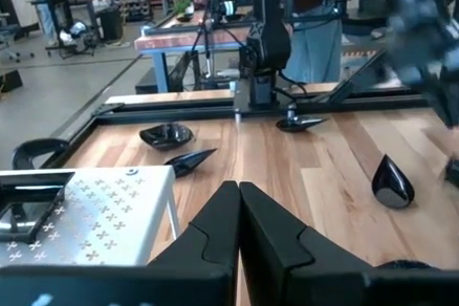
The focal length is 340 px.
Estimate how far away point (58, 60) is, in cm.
565.5
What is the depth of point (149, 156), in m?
0.63
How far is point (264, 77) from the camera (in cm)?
70.8
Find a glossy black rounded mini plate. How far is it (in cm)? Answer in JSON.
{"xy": [169, 136], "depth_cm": 65.3}
